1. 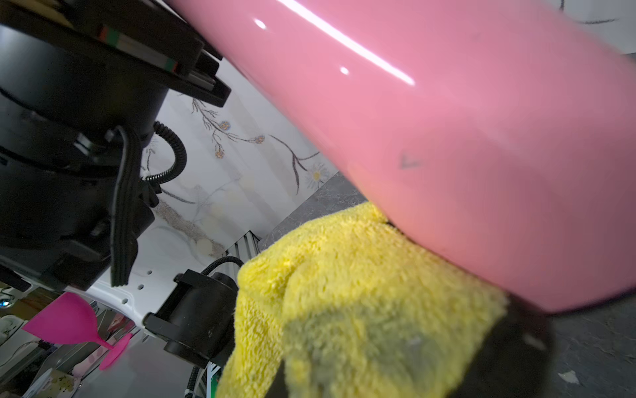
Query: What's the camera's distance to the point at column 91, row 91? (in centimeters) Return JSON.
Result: {"answer_cm": 9.6}
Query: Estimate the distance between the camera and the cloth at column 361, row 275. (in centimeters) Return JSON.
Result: {"answer_cm": 5.9}
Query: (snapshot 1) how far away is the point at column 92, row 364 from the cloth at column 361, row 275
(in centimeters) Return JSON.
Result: {"answer_cm": 80.5}
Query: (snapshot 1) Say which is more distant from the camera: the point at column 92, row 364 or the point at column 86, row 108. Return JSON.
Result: {"answer": "point at column 92, row 364"}
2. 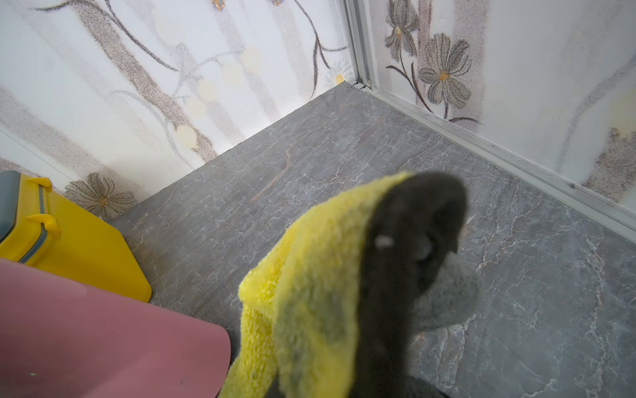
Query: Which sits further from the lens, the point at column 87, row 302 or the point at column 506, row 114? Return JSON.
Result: {"answer": "point at column 506, row 114"}
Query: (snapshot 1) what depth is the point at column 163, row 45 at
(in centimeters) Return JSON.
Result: {"answer_cm": 9.4}
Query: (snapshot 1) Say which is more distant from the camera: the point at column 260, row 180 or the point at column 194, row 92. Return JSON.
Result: {"answer": "point at column 260, row 180"}
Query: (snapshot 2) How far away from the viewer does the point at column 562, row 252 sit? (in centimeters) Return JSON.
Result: {"answer_cm": 18.4}
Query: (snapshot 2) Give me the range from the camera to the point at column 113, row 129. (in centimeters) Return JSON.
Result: {"answer_cm": 39.0}
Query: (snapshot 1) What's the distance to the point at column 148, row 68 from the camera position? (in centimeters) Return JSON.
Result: {"answer_cm": 9.7}
